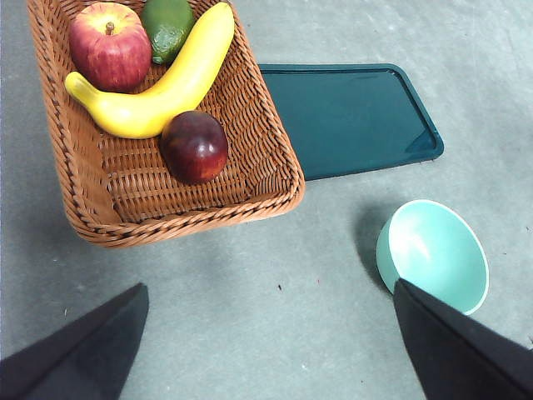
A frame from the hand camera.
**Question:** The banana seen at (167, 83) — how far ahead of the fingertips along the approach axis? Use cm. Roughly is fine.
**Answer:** About 26 centimeters.

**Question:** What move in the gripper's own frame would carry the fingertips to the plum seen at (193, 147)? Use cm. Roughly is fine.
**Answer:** Left 7 centimeters; up 0 centimeters; forward 21 centimeters.

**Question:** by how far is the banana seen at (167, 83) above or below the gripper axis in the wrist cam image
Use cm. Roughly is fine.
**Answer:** Up 5 centimeters.

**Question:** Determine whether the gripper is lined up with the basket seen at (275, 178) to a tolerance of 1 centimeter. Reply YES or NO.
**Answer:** NO.

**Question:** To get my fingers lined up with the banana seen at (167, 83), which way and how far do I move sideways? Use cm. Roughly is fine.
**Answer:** Left 10 centimeters.

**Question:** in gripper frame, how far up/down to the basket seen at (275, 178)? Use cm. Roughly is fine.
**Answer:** Down 4 centimeters.

